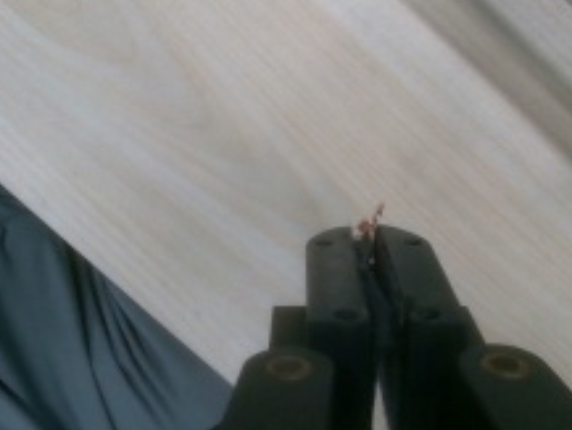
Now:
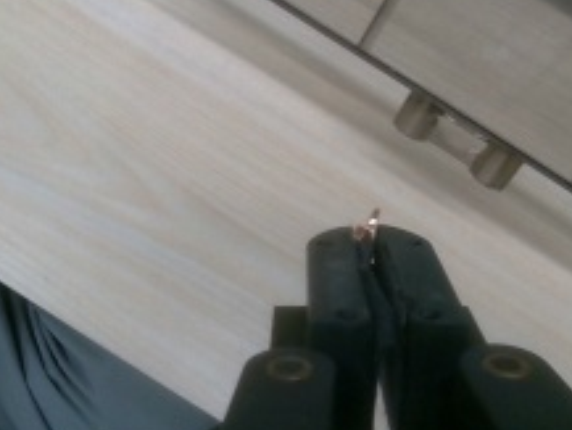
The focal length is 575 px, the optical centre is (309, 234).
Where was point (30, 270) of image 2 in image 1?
[145, 270]
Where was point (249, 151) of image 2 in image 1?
[454, 187]
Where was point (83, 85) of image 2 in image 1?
[258, 62]
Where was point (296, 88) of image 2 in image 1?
[536, 123]
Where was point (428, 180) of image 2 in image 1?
out of view
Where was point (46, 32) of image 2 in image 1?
out of view
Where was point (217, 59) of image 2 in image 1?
[443, 65]
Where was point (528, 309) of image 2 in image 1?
out of view
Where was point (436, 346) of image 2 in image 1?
on the gripper
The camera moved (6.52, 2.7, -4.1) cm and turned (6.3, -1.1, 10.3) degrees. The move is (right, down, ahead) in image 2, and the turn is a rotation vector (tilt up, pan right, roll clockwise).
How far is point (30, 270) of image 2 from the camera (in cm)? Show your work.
Match in image 1: (145, 270)
Lens distortion: small
With the camera's turn undone = (145, 270) rotated by (-6.3, 1.1, -10.3) degrees = (169, 362)
Disparity in x = 169 - 30 = 139 px
Pixels from centre = 169 - 309 = -140 px
Depth = (focal length * move right - pixels from centre * move ahead) / disparity = (575 * 6.52 - (-140) * (-4.1)) / 139 = (3749 - 574) / 139 = 3175 / 139 = 22.8 cm
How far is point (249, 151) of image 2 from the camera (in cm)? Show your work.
Match in image 1: (454, 187)
Lens distortion: small
With the camera's turn undone = (454, 187) rotated by (-6.3, 1.1, -10.3) degrees = (460, 224)
Disparity in x = 460 - 249 = 211 px
Pixels from centre = 460 - 309 = 151 px
Depth = (focal length * move right - pixels from centre * move ahead) / disparity = (575 * 6.52 - 151 * (-4.1)) / 211 = (3749 - (-619.1)) / 211 = 4368.1 / 211 = 20.7 cm
